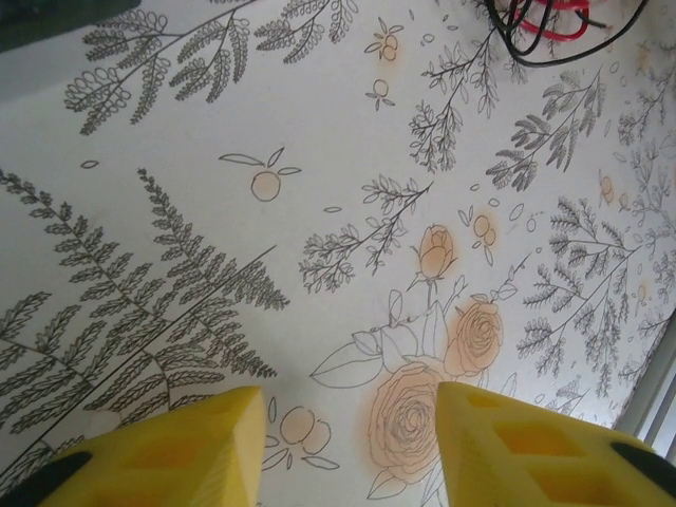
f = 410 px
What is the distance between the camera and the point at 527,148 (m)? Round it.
0.17 meters

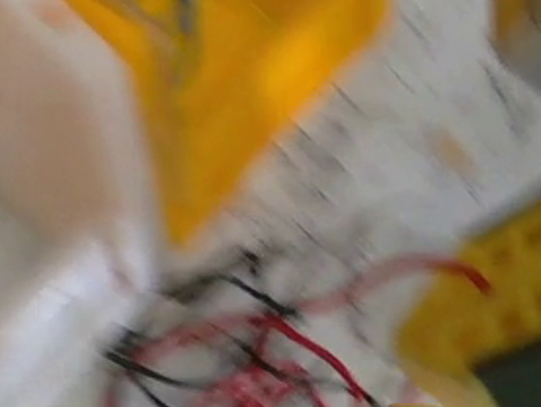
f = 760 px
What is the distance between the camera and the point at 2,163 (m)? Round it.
0.19 meters

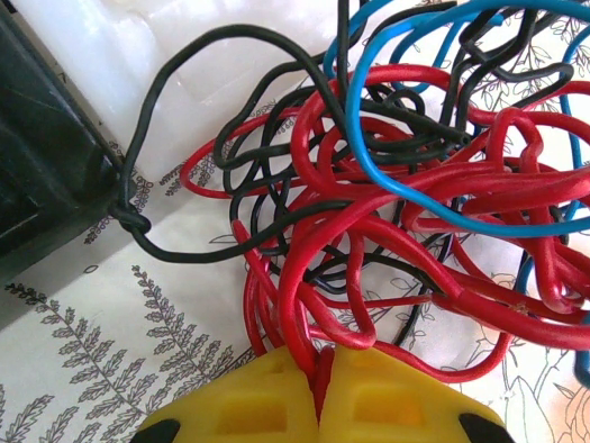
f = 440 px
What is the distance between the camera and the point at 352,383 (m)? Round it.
0.07 meters

